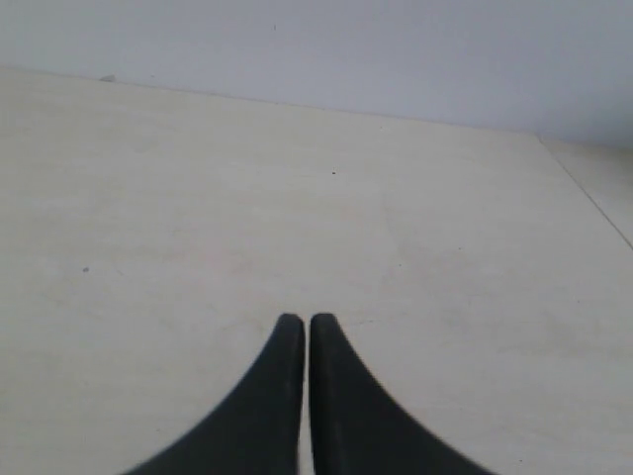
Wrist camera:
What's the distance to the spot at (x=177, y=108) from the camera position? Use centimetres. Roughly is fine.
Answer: 62 centimetres.
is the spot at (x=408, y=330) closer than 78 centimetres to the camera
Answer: Yep.
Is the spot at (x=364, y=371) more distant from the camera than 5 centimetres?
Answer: Yep.
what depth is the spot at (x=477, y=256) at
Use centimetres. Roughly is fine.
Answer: 46 centimetres.
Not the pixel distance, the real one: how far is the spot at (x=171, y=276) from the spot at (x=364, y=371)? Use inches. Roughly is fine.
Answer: 12 inches.
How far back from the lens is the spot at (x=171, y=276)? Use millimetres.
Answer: 374 millimetres.
